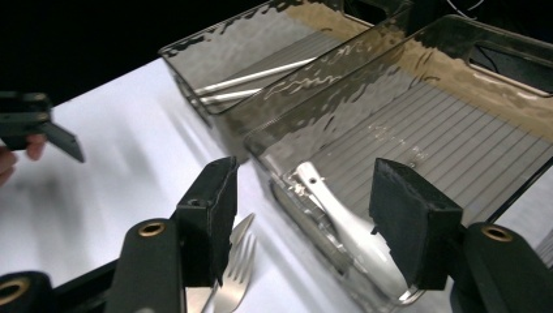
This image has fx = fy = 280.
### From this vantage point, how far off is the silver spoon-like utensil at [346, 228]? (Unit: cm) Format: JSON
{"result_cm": 23.0}

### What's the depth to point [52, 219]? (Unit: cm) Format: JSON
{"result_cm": 29.7}

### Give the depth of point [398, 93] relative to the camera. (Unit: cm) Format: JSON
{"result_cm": 32.9}

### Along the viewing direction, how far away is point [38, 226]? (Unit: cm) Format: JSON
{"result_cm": 29.6}

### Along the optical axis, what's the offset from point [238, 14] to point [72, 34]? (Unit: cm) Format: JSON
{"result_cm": 10.8}

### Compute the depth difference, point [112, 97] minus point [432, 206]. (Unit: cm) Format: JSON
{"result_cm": 35.1}

